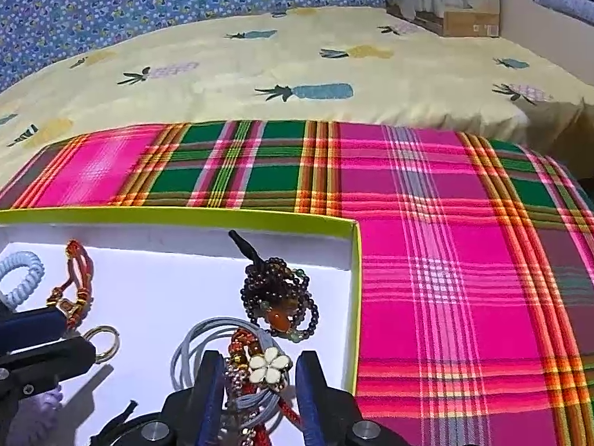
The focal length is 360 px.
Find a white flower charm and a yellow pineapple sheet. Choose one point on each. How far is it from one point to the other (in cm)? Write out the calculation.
White flower charm: at (267, 366), depth ≈ 14.5 cm
Yellow pineapple sheet: at (338, 64), depth ≈ 64.3 cm
Difference in the image plane ≈ 50.1 cm
Depth difference = 64.3 − 14.5 = 49.8 cm
Straight-line distance = √(difference in the image plane² + depth difference²) = √(50.1² + 49.8²) = 70.6 cm
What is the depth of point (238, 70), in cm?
68.1
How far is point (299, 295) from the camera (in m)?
0.166
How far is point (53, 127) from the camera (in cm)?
61.0
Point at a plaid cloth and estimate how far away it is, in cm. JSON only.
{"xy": [503, 335], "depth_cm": 14.9}
